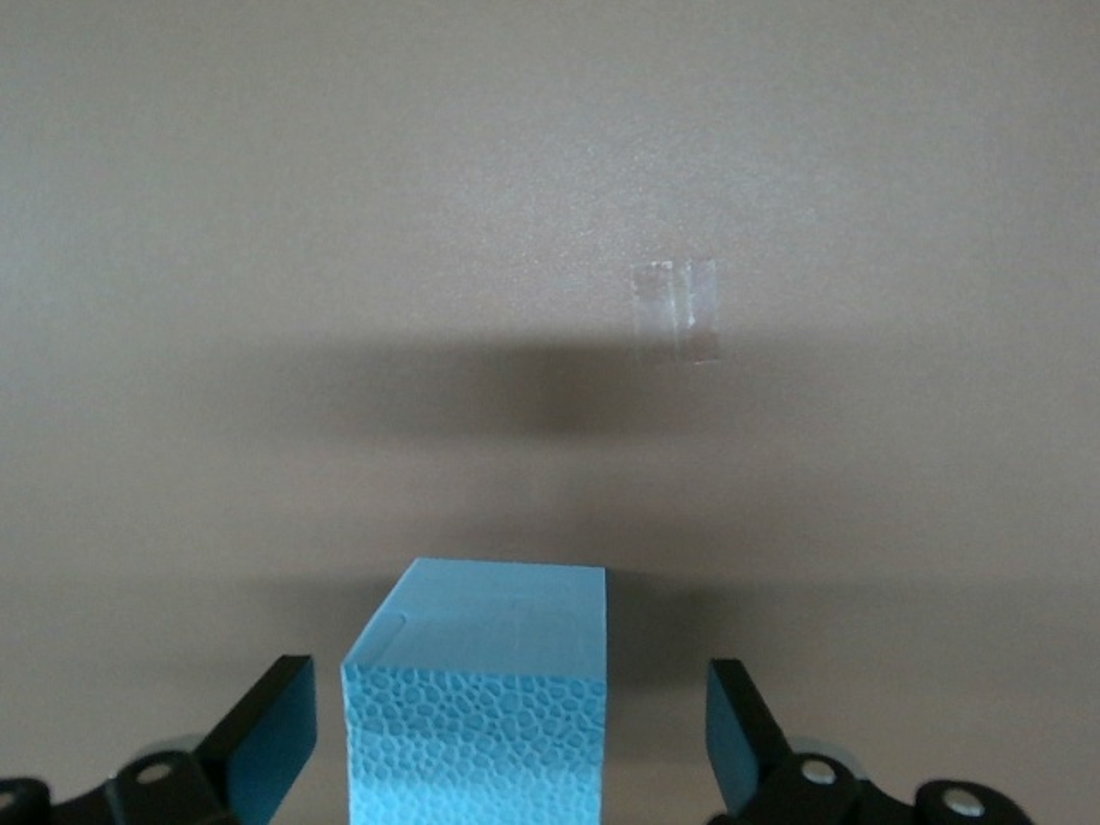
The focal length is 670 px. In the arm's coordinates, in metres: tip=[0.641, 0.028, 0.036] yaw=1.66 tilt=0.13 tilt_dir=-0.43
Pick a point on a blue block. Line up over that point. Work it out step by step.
Blue block: at (478, 690)
Where the gripper would land: (513, 671)
Offset right in the picture: about -0.008 m
Offset up in the picture: about -0.002 m
Picture right, in the arm's axes = (cos(yaw), sin(yaw)) = (cos(1.66), sin(1.66)) = (-0.089, 0.996)
Picture up, in the arm's axes = (-sin(yaw), cos(yaw)) = (-0.996, -0.089)
Move = offset right * picture right + offset up * picture up = -0.008 * (-0.089, 0.996) + (-0.002) * (-0.996, -0.089) = (0.003, -0.008) m
Target = tip + move = (0.641, 0.028) + (0.003, -0.008) = (0.644, 0.020) m
Distance to move = sqrt(0.003^2 + (-0.008)^2) = 0.009 m
Lined up already (within 0.02 m)? 0.009 < 0.02, so yes
